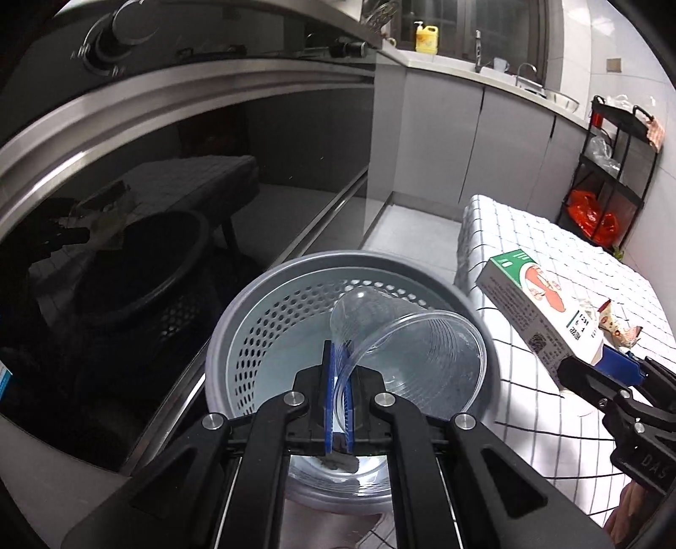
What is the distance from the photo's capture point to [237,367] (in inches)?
9.21

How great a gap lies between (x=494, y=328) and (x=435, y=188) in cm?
109.2

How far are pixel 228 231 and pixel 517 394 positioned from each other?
0.364 m

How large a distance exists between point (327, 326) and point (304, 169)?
0.254 metres

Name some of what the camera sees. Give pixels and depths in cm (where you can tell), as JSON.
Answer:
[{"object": "clear plastic cup", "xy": [418, 359]}, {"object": "grey perforated bin", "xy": [262, 321], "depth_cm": 27.9}]

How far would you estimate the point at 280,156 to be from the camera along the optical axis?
32.2 cm

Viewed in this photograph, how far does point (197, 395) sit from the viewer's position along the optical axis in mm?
274

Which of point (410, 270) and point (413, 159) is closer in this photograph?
point (410, 270)

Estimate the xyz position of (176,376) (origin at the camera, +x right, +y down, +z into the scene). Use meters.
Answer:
(-0.190, 0.110, 0.246)

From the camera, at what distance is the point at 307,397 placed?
0.082 metres

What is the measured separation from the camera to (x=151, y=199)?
0.560 ft

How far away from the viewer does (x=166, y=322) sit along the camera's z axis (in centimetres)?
23.7

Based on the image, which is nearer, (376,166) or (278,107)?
(278,107)

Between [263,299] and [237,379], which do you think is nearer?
[237,379]

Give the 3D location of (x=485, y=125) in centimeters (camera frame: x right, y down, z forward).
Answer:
(64.5, -69.3, 84.9)

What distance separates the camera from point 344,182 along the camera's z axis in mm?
586

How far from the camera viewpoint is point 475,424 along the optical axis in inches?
2.37

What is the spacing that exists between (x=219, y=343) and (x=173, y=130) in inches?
7.58
